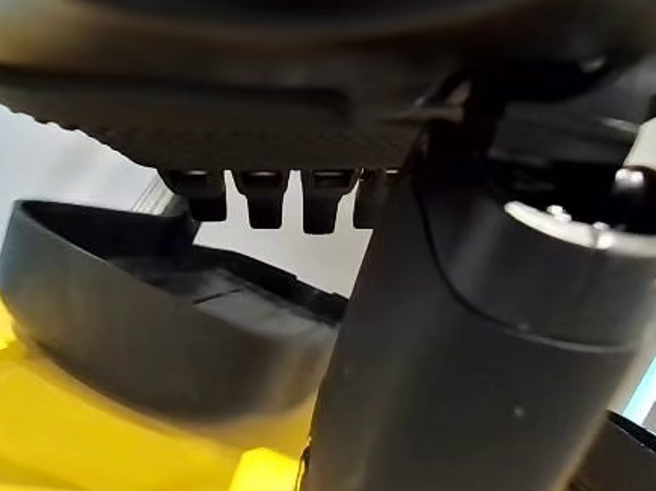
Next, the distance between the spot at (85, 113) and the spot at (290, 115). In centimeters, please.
about 3.0 centimeters

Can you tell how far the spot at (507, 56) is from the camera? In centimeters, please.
about 5.1 centimeters

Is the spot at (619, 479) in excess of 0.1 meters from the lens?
yes

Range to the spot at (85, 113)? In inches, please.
about 2.5 inches

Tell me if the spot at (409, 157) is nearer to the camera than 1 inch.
no

